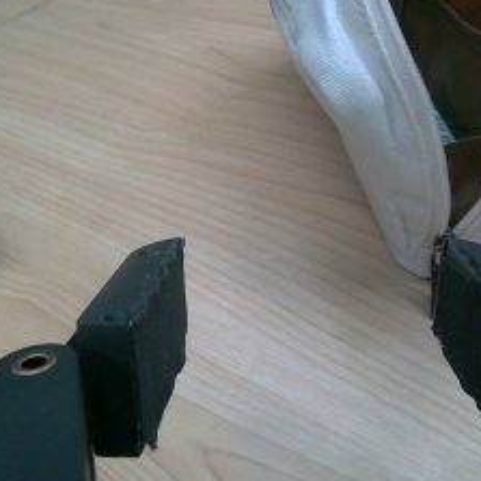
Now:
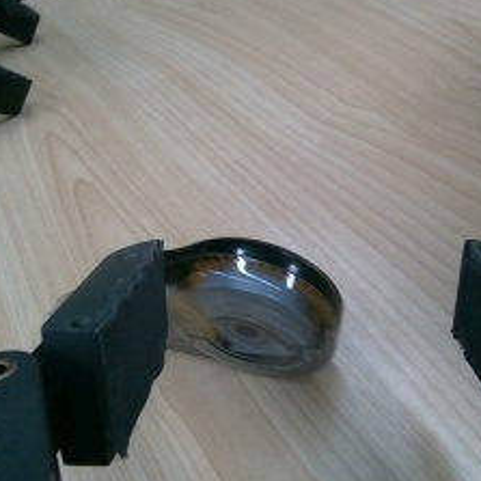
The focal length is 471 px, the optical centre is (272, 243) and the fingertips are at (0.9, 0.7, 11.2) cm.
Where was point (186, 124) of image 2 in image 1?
[4, 178]
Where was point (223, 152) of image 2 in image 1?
[44, 192]
